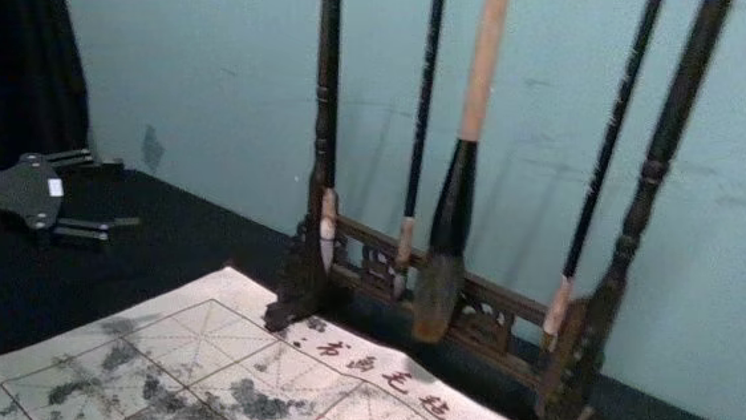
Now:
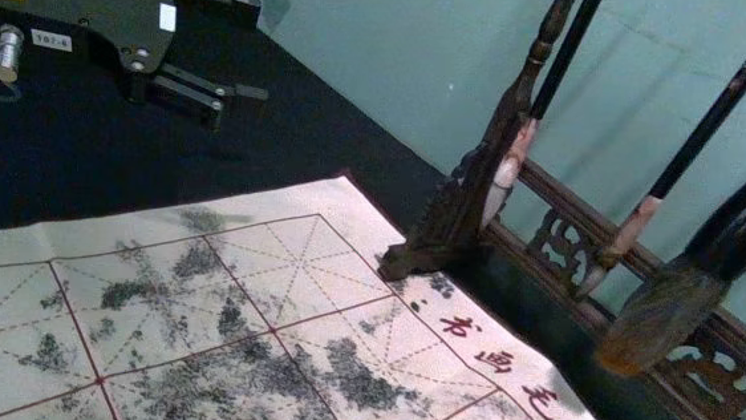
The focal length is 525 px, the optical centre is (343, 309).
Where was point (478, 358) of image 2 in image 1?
[349, 366]
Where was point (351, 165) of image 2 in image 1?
[232, 256]
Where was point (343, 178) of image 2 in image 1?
[227, 268]
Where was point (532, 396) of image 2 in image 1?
[391, 379]
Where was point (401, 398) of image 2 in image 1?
[292, 407]
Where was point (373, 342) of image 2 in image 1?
[266, 376]
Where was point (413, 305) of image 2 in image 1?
[295, 343]
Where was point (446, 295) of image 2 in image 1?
[321, 330]
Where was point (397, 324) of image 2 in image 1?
[284, 360]
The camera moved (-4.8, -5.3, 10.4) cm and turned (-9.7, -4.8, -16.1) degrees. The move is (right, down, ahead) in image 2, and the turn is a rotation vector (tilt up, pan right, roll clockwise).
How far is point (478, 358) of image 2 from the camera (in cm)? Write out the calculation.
Same point in image 1: (349, 366)
Lens distortion: small
Corrected for the turn = (349, 366) rotated by (9.7, 4.8, 16.1) degrees = (389, 284)
Shift in x = 389 − 478 = -89 px
Pixels from centre = 389 − 343 = 46 px
Depth = (focal length × move right − pixels from centre × move ahead) / shift = (525 × (-4.8) − 46 × 10.4) / (-89) = (-2520 − 478.4) / (-89) = -2998.4 / (-89) = 33.7 cm
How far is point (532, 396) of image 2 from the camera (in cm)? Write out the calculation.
Same point in image 1: (391, 379)
Lens distortion: small
Corrected for the turn = (391, 379) rotated by (9.7, 4.8, 16.1) degrees = (426, 308)
Shift in x = 426 − 532 = -106 px
Pixels from centre = 426 − 343 = 83 px
Depth = (focal length × move right − pixels from centre × move ahead) / shift = (525 × (-4.8) − 83 × 10.4) / (-106) = (-2520 − 863.2) / (-106) = -3383.2 / (-106) = 31.9 cm
